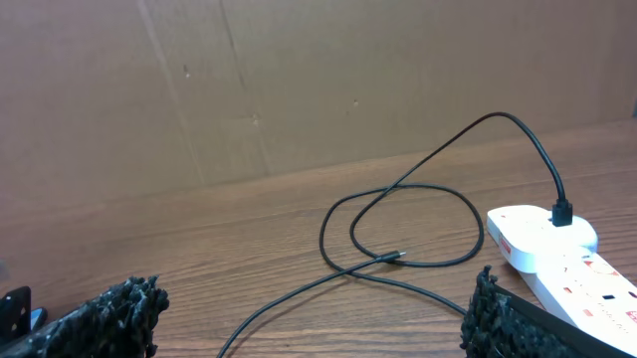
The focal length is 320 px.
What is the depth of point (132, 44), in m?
0.57
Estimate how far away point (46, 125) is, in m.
0.65
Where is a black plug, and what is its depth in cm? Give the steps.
Pixel: (562, 208)
Edge pixels: (562, 200), (562, 226)
Size in pixels = 226 - 200 = 26 px
Actual size ≈ 2.3 cm
Distance from the camera = focal length * actual size / size in pixels = 320 * 2.3 / 26 = 28.3 cm
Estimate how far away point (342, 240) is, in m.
0.42
